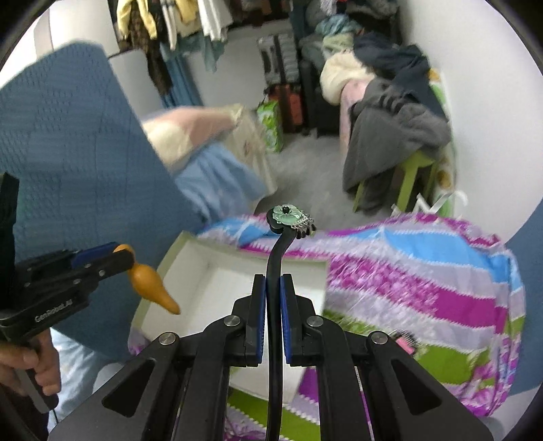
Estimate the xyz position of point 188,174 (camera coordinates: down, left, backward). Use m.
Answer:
(-0.118, 0.184, -0.439)

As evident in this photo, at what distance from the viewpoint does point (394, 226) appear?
0.395 m

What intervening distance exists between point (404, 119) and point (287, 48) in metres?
1.070

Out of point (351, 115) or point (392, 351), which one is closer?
point (392, 351)

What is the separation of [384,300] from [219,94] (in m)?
2.458

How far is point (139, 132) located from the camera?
27.5 centimetres

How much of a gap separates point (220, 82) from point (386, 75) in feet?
6.007

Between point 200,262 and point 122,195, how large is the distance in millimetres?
190

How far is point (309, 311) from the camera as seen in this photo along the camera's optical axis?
89 mm

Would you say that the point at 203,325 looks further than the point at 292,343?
Yes

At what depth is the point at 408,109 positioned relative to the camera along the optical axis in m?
0.481

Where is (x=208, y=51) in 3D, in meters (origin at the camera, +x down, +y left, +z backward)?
(-1.357, 0.475, -1.139)

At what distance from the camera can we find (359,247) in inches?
13.50

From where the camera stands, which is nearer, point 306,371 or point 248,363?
point 248,363

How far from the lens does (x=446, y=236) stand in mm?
310

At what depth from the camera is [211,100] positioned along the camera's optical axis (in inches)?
81.06

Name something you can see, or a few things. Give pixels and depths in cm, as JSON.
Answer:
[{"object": "black hair stick", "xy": [276, 271], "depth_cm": 12.2}]

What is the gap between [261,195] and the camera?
70.2 cm
